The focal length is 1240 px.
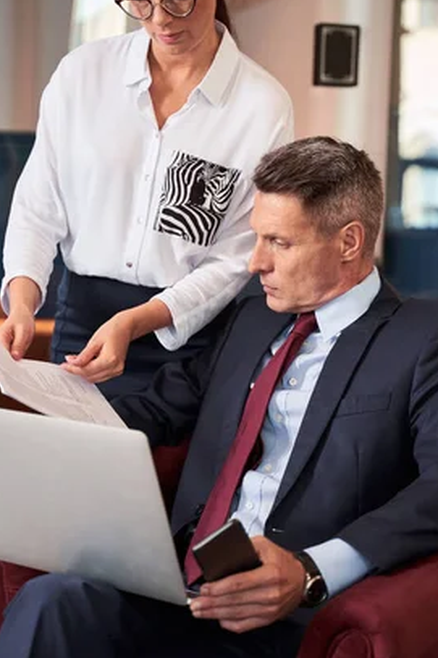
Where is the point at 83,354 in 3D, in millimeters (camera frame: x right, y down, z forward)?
(-248, 47, 2276)

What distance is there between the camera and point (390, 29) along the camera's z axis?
3514 mm

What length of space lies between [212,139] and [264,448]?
2.13ft

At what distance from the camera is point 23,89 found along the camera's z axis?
333cm

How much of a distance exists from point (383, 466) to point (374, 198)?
1.57ft

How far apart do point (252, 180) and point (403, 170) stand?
4.55 feet

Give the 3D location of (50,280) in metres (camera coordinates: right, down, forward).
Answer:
(-0.43, -0.13, 3.21)

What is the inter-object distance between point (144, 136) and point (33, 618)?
107 cm

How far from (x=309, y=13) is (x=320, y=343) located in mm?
1451

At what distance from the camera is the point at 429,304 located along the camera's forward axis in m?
2.26

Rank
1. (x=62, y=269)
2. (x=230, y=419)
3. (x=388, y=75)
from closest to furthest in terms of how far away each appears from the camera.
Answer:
(x=230, y=419) < (x=62, y=269) < (x=388, y=75)

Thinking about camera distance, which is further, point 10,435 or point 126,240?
point 126,240

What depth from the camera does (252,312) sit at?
2460 mm

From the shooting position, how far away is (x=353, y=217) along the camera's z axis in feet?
7.26

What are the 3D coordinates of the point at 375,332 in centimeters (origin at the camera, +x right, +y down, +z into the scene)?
(28, 1, 224)

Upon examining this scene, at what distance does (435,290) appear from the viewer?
367cm

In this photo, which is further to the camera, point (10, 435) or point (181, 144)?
point (181, 144)

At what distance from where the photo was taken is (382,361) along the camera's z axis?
220 cm

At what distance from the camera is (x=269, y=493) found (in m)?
2.24

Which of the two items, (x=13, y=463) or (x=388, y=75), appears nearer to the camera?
(x=13, y=463)

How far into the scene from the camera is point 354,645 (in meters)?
1.75

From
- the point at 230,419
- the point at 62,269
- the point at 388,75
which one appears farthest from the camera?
the point at 388,75

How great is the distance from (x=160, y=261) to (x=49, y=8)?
3.64ft
